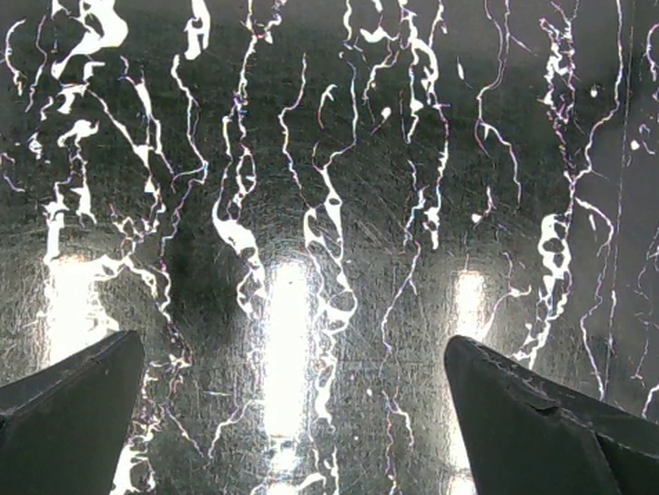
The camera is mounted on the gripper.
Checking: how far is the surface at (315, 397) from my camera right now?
328 mm

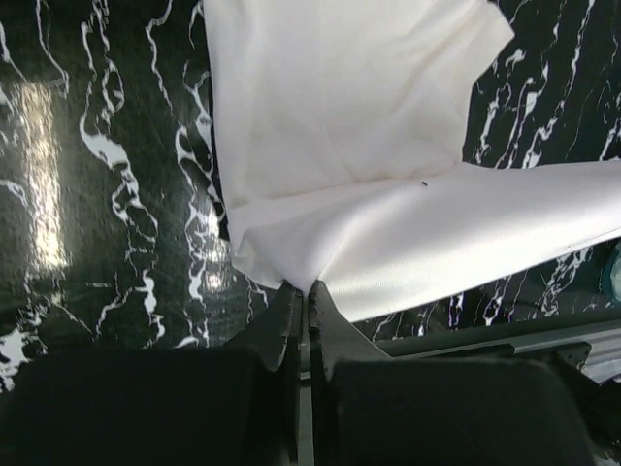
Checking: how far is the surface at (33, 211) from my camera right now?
231 mm

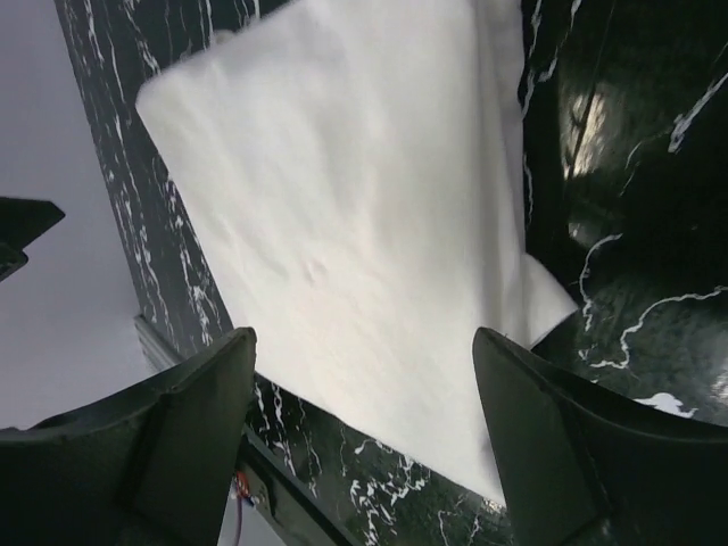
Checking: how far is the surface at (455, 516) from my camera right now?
275 mm

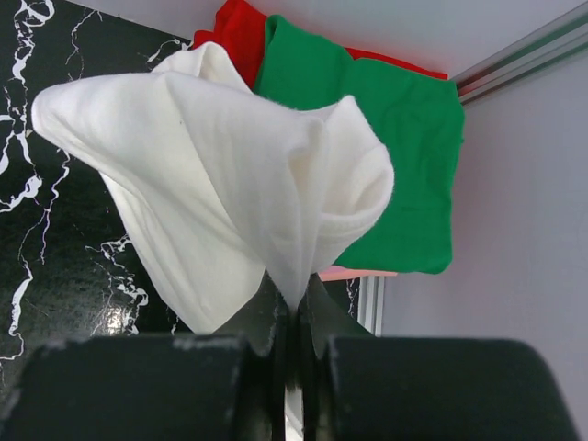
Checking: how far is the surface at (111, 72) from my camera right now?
354 mm

